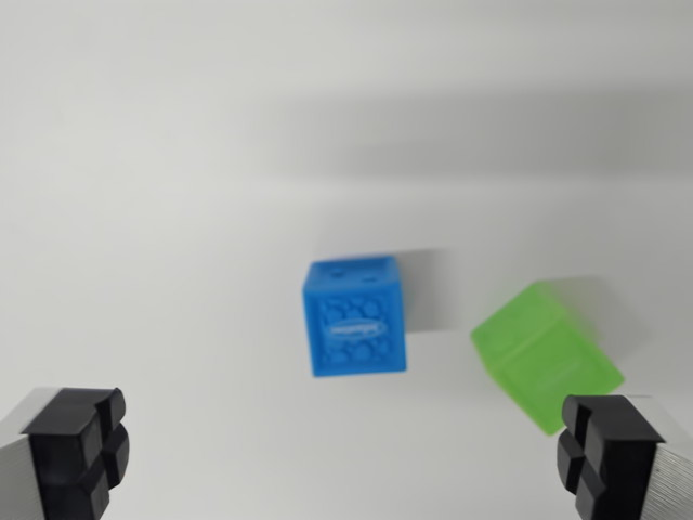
> For a robot that picked up the blue cube at column 352, row 297, which way would it carry it to reach the green cube at column 535, row 349, left or right in the frame?
Right
> Fingers open to 10 cm. Is the blue cube at column 352, row 297 narrow enough for them? (Y/N)
Y
